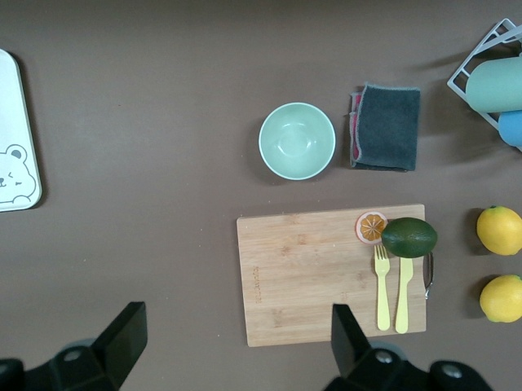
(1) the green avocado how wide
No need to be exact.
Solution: Around 8 centimeters, I'd say.
